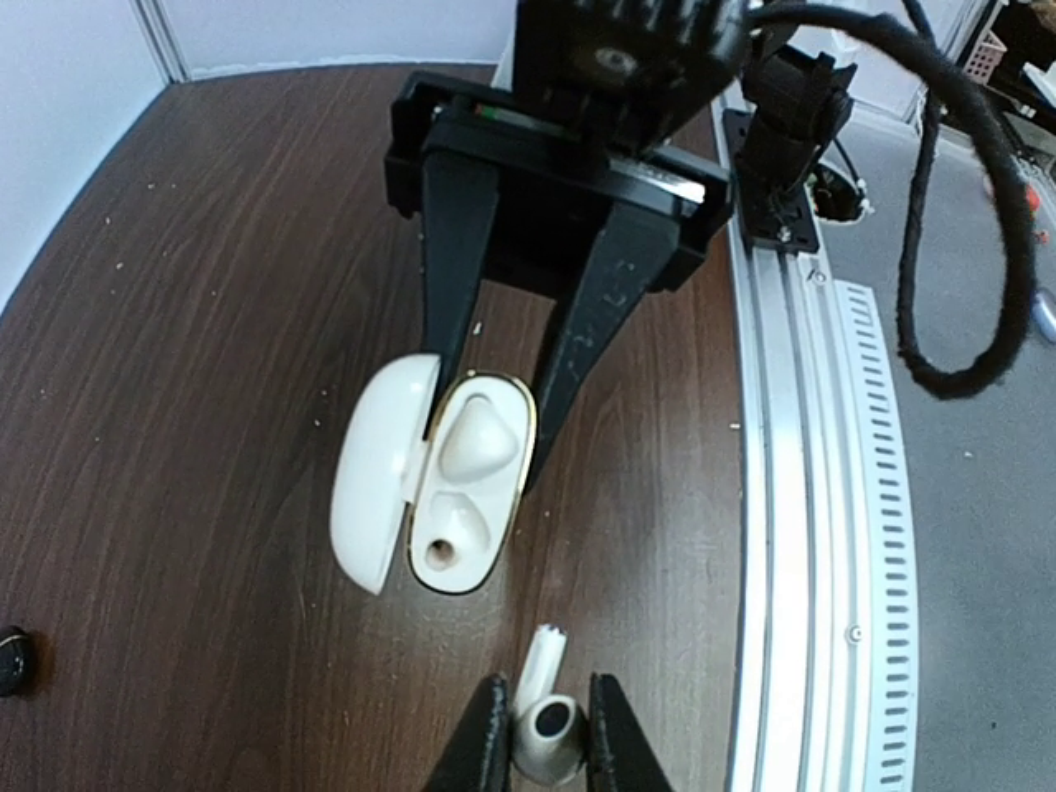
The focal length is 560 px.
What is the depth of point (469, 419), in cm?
11.8
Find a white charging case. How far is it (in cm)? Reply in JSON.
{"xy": [459, 474], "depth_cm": 11.8}
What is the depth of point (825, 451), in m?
0.34
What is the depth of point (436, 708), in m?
0.27
